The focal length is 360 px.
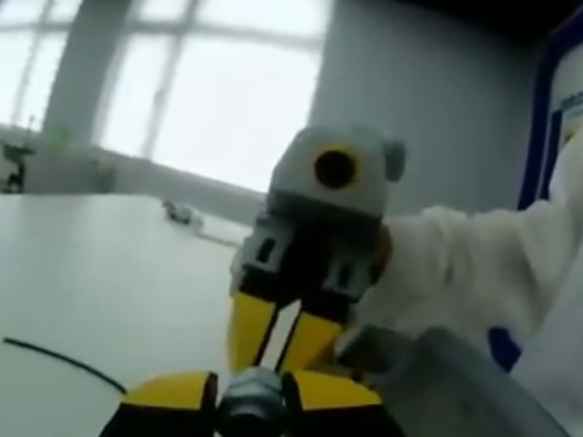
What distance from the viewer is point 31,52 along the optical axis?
252.6 centimetres

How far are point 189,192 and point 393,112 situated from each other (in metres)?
1.52

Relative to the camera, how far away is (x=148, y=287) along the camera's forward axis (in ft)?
2.46

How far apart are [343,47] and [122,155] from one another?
1824 millimetres

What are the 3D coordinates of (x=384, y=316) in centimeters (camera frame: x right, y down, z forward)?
(9.4, 9.7, 34.5)

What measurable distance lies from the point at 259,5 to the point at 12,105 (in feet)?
8.15

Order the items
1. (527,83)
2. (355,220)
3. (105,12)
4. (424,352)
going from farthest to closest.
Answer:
(105,12)
(527,83)
(424,352)
(355,220)

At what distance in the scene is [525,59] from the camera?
6.990ft

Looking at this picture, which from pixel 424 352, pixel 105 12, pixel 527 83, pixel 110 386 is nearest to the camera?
pixel 424 352

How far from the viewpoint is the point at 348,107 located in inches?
91.72

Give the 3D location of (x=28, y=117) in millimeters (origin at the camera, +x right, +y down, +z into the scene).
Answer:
(-2369, -922, 2577)

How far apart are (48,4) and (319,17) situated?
102.85 inches

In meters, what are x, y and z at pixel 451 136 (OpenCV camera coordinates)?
(1.097, -0.542, 2.251)

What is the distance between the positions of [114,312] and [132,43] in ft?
8.65

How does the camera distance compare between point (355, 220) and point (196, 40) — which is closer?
point (355, 220)

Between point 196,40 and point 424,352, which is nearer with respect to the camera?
point 424,352

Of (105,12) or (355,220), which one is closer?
(355,220)

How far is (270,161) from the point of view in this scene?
8.048ft

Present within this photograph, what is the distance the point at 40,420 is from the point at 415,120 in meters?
2.45

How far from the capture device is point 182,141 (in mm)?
2506

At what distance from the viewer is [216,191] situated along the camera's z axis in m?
2.49

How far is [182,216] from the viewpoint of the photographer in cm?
158.5

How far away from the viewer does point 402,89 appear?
2.27 metres
